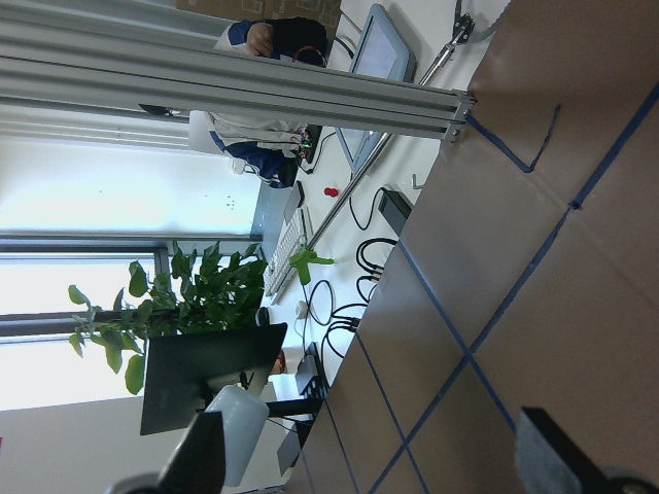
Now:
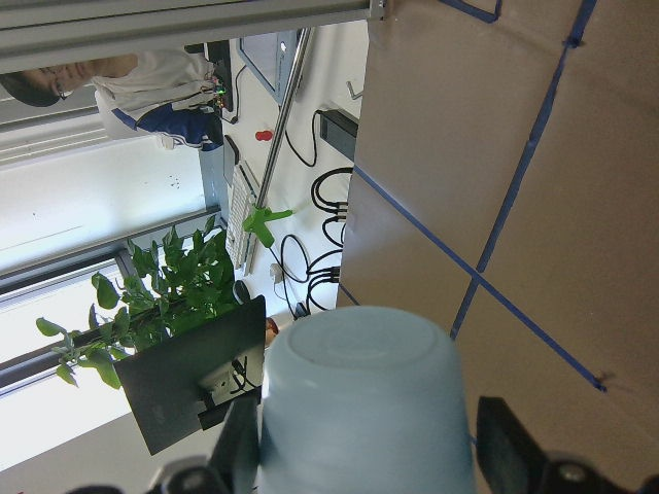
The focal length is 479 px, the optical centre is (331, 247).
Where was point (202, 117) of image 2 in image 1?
[279, 159]
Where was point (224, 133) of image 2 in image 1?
[297, 178]
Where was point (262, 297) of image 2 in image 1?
[285, 325]
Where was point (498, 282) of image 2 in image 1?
[483, 363]
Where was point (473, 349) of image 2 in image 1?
[449, 414]
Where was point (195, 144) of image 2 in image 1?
[265, 178]
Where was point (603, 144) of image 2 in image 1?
[579, 281]
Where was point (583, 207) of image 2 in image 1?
[556, 322]
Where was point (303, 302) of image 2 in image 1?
[317, 342]
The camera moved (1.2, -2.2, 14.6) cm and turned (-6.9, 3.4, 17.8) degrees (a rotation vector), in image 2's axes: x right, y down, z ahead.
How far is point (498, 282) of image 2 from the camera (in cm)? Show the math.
Same point in image 1: (483, 363)
Lens distortion: small
Corrected for the turn = (483, 363) rotated by (6.9, -3.4, -17.8) degrees = (469, 257)
Disparity in x = 469 - 498 = -29 px
Pixels from centre = 469 - 331 = 138 px
Depth = (focal length * move right - pixels from centre * move ahead) / disparity = (479 * 1.2 - 138 * 14.6) / (-29) = (574.8 - 2014.8) / (-29) = -1440 / (-29) = 49.7 cm
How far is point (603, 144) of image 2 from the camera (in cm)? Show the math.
Same point in image 1: (579, 281)
Lens distortion: small
Corrected for the turn = (579, 281) rotated by (6.9, -3.4, -17.8) degrees = (536, 152)
Disparity in x = 536 - 603 = -67 px
Pixels from centre = 536 - 331 = 205 px
Depth = (focal length * move right - pixels from centre * move ahead) / disparity = (479 * 1.2 - 205 * 14.6) / (-67) = (574.8 - 2993) / (-67) = -2418.2 / (-67) = 36.1 cm
